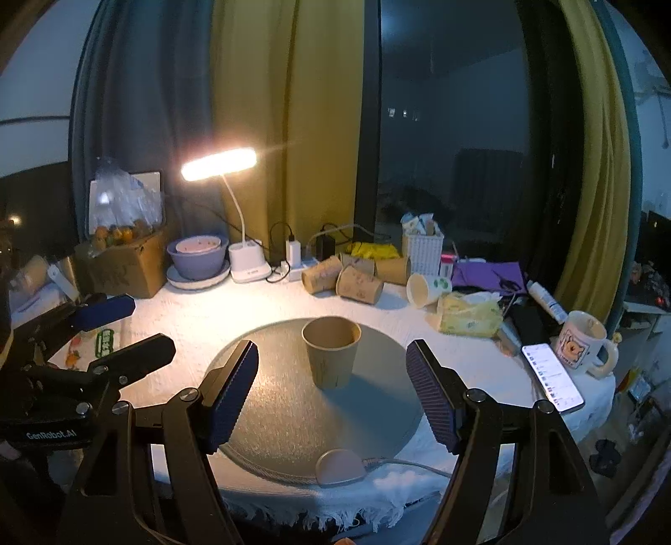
tissue pack in frame ... Yes
lit desk lamp pixel ... [220, 164]
the bowl camera depth ... 21.2 inches
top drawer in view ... No
